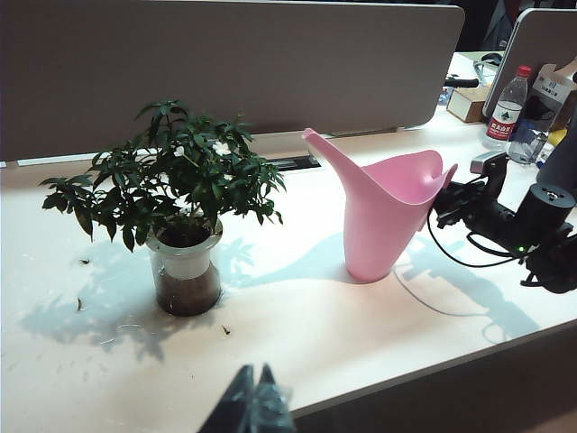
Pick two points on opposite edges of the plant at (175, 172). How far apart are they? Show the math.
Real size ~ 24.3 cm
Endpoints: (42, 206), (255, 153)
Size in the image = sqrt((255 - 42)**2 + (206 - 153)**2) = 219 px
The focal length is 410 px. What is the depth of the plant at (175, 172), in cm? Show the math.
Distance = focal length * real size / size in the image = 410 * 24.3 / 219 = 45.5 cm
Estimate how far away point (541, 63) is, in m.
1.183
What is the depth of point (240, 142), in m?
0.507
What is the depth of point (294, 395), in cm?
55.6
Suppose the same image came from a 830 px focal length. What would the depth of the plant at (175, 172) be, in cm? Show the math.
Distance = focal length * real size / size in the image = 830 * 24.3 / 219 = 92.1 cm
